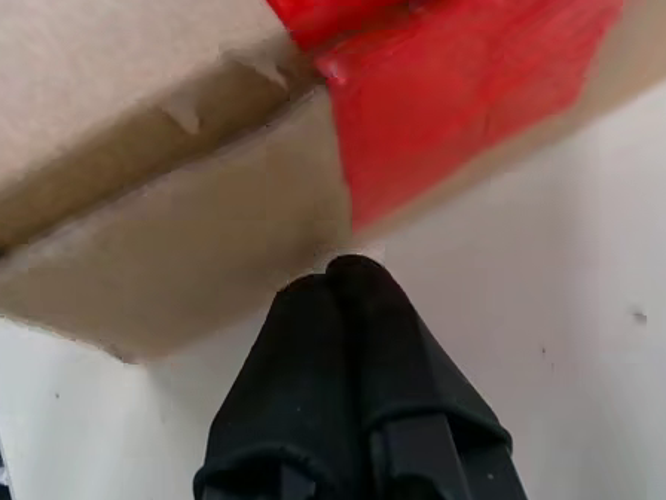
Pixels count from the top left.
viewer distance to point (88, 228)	60 millimetres
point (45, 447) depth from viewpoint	108 millimetres
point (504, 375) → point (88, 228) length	70 millimetres
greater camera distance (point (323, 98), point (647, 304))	point (647, 304)
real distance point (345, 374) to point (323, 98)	30 millimetres
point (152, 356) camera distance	108 millimetres
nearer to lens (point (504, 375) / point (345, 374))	point (345, 374)
